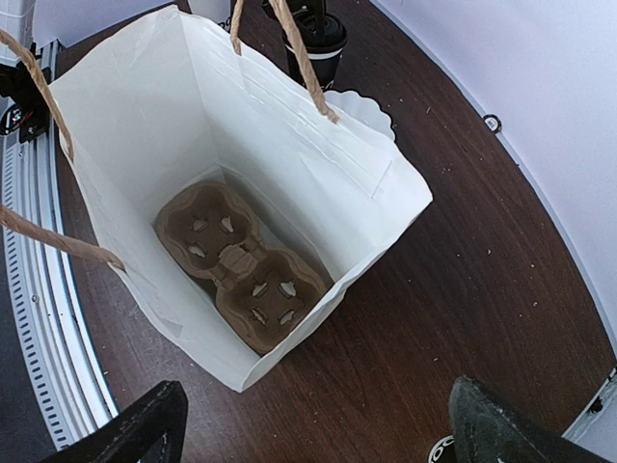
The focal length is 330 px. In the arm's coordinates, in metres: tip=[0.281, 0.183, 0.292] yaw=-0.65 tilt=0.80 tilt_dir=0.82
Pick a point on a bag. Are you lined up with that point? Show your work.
Bag: pixel (168, 111)
Going straight down, the gripper lands at: (292, 367)
Error right in the image ≈ -0.116 m
Error up in the image ≈ 0.203 m
Image right, in the arm's axes = (cos(yaw), sin(yaw)) = (cos(-0.65), sin(-0.65)) = (0.796, -0.605)
Image up, in the arm's axes = (-sin(yaw), cos(yaw)) = (0.605, 0.796)
Move = error right · image right + error up · image up = -0.116 · (0.796, -0.605) + 0.203 · (0.605, 0.796) = (0.030, 0.232) m
New position = tip + move = (0.281, 0.183) + (0.030, 0.232) = (0.311, 0.415) m
Length of the move = √(0.030² + 0.232²) = 0.234 m
Lined up (within 0.02 m)? 0.234 ≥ 0.02, so no
